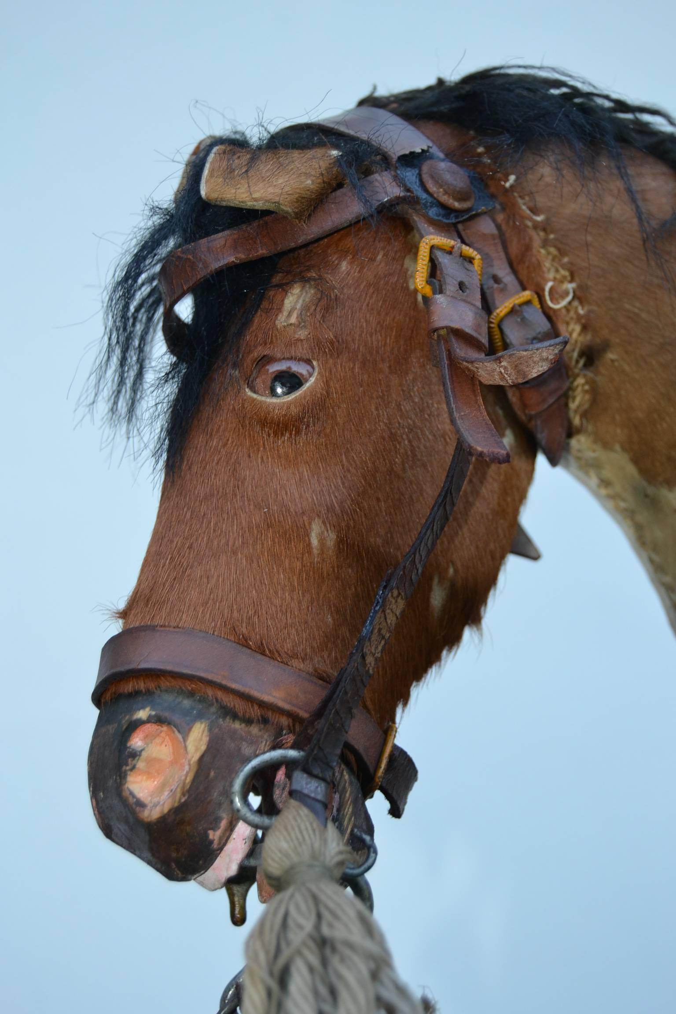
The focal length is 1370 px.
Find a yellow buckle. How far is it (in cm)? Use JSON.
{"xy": [383, 758], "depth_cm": 54.1}
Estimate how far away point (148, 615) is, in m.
0.529
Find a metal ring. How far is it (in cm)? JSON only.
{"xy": [245, 779], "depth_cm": 48.5}
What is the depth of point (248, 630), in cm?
51.6
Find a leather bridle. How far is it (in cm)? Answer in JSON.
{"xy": [462, 375], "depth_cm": 54.8}
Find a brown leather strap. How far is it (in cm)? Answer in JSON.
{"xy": [376, 635], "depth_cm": 52.3}
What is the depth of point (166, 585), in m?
0.530
